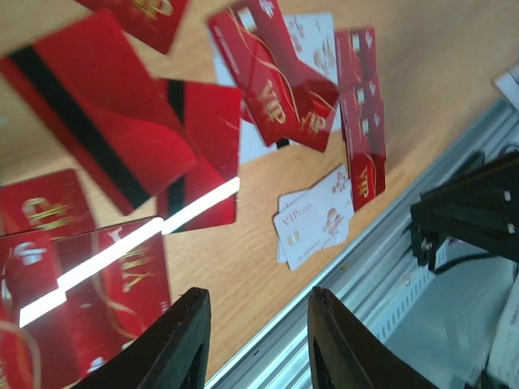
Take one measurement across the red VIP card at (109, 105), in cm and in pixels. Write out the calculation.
Actual size ≈ 5.2 cm
Opposite edges: (59, 140), (150, 77)
Size in pixels = sqrt((150 - 59)^2 + (140 - 77)^2) = 111 px
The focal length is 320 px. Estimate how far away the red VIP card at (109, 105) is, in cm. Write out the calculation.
Distance = focal length * actual size / size in pixels = 320 * 5.2 / 111 = 15.0 cm
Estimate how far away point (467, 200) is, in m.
0.225
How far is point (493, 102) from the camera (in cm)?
46.9
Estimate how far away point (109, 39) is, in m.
0.145
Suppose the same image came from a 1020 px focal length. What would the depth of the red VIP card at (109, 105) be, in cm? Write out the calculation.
Distance = focal length * actual size / size in pixels = 1020 * 5.2 / 111 = 47.8 cm
